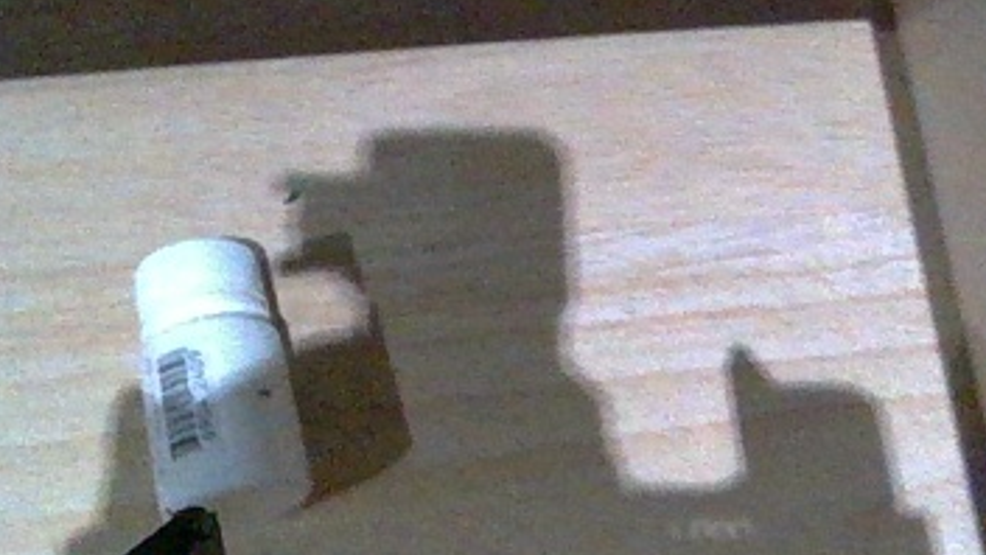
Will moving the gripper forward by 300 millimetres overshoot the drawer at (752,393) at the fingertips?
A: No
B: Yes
B: Yes
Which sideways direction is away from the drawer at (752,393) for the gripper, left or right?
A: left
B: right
A: left
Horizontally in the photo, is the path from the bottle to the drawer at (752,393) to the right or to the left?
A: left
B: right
B: right
